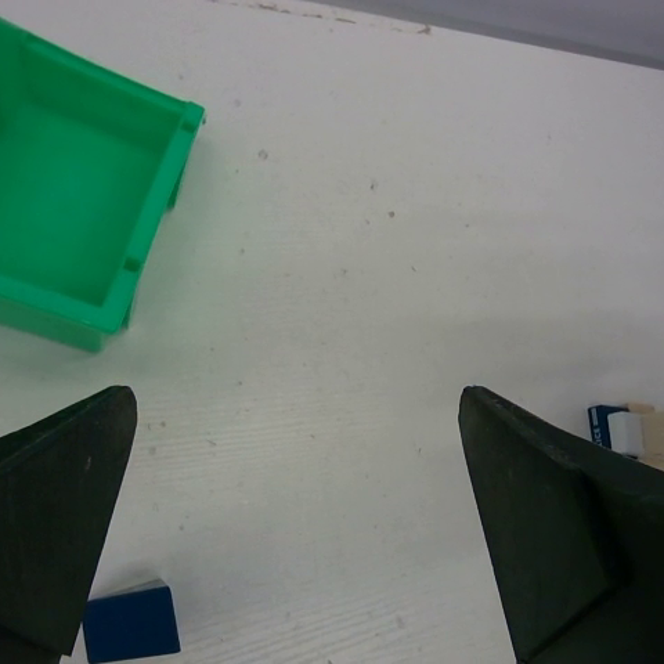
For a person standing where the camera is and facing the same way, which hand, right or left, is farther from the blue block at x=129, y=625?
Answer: Right.
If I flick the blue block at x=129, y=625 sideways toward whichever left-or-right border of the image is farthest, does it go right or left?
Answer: Right.
